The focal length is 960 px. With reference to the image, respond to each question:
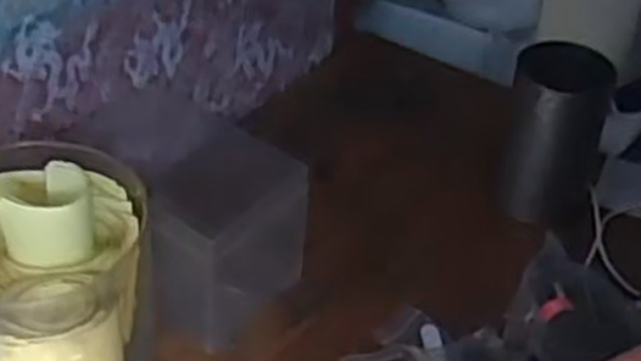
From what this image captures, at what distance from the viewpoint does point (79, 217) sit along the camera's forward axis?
0.501m

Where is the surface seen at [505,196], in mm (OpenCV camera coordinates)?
(130, 12, 684)

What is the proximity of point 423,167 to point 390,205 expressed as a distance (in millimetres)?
54

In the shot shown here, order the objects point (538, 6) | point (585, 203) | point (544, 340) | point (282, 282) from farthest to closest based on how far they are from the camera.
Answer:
point (538, 6)
point (585, 203)
point (282, 282)
point (544, 340)

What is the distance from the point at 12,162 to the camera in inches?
21.70

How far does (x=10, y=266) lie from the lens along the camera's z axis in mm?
509

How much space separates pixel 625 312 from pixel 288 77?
35.5 centimetres

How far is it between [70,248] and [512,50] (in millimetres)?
460

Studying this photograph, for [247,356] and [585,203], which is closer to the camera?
[247,356]

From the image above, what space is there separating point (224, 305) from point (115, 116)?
147 mm

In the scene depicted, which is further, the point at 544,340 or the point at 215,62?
the point at 215,62

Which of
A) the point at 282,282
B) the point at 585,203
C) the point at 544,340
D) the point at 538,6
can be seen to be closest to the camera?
the point at 544,340

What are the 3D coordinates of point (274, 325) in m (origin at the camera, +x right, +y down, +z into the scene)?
(-0.029, 0.091, 0.607)

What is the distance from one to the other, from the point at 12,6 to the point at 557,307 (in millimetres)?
359

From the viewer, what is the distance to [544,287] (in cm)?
58.3

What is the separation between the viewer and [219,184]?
0.709 meters

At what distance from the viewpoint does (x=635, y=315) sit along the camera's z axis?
55.8cm

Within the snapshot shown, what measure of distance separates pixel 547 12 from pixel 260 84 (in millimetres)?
243

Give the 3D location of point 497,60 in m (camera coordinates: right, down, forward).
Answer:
(0.154, -0.105, 0.840)

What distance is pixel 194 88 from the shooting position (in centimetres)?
70.0

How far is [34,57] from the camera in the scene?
0.562 metres

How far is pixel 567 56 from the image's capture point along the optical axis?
0.658 meters

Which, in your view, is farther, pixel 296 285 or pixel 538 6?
pixel 538 6
